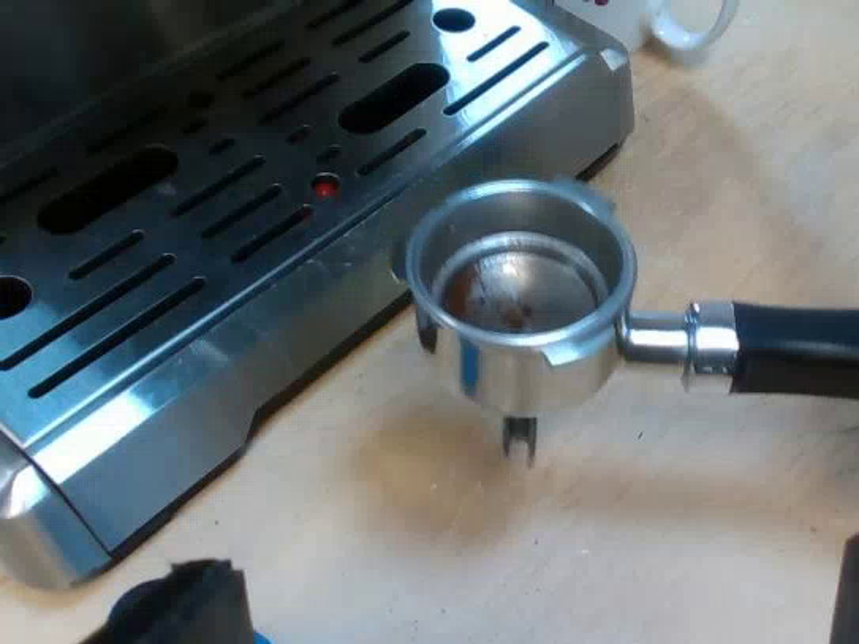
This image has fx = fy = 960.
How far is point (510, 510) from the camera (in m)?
0.352
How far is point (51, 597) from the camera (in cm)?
31.9
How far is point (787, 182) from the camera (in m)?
0.468
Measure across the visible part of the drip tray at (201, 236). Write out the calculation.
Real span ≈ 13.4 cm
Edge pixels: (132, 89), (346, 347)
Span in the image = √((346 − 132)² + (347 − 89)²) = 335 px
